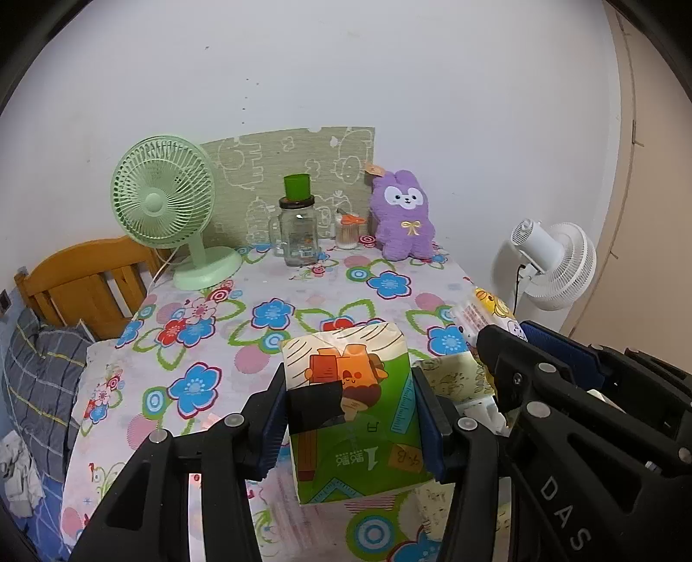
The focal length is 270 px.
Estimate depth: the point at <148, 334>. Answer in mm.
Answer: Roughly 383 millimeters from the viewpoint.
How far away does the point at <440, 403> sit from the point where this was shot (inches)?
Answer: 3.5 inches.
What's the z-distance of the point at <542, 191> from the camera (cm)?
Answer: Around 66.0 centimeters.
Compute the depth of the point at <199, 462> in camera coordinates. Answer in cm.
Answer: Around 6.1 centimeters.
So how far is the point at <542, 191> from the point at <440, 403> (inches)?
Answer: Roughly 36.8 inches.
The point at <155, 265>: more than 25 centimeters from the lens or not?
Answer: yes
